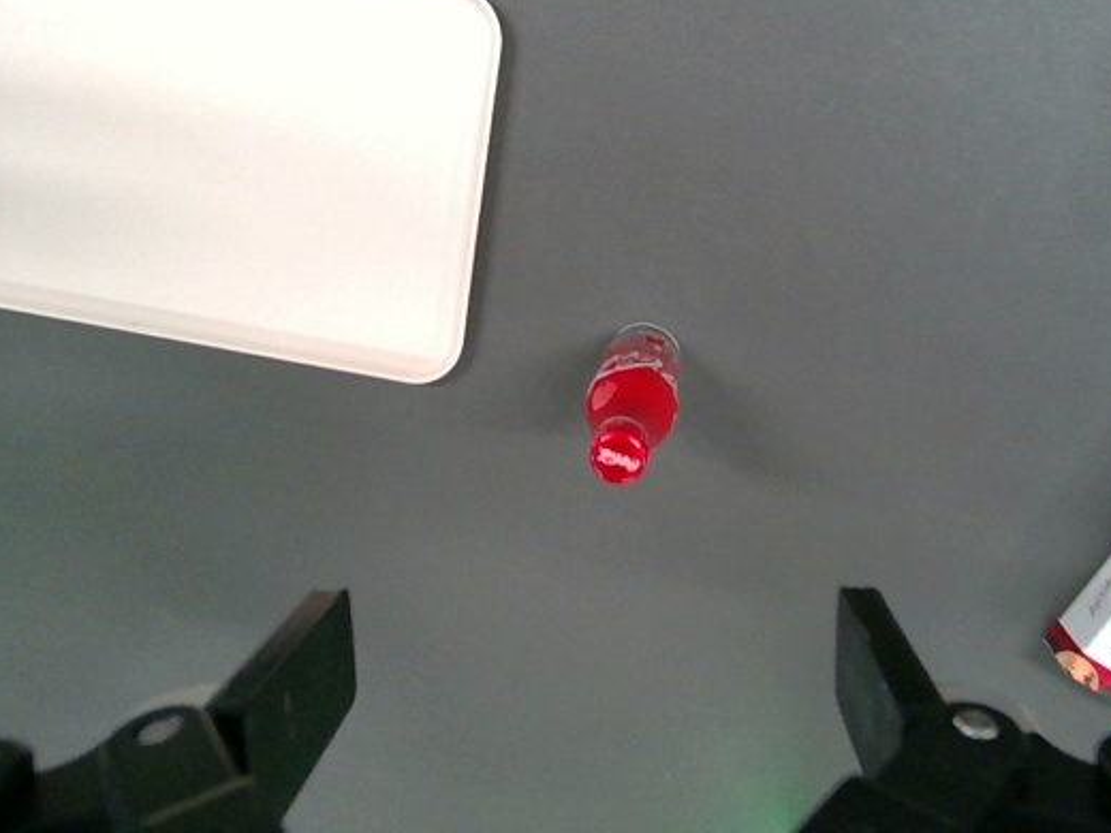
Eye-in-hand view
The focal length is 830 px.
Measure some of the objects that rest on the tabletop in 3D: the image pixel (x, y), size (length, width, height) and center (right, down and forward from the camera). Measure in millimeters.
- red soda bottle: [633, 398], [49, 45, 185], [48, -21, 481] mm

